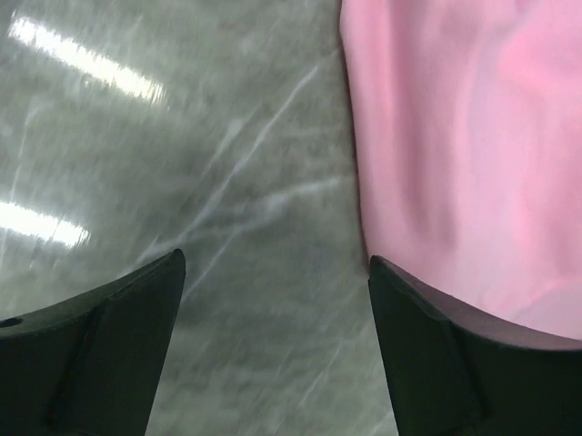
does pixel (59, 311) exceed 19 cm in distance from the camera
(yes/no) No.
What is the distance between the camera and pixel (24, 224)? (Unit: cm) 14.9 cm.
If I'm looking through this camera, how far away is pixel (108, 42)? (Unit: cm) 14.6 cm.
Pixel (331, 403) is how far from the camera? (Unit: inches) 9.1 in.
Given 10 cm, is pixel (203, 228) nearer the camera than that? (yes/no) No.
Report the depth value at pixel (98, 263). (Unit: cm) 16.3 cm.
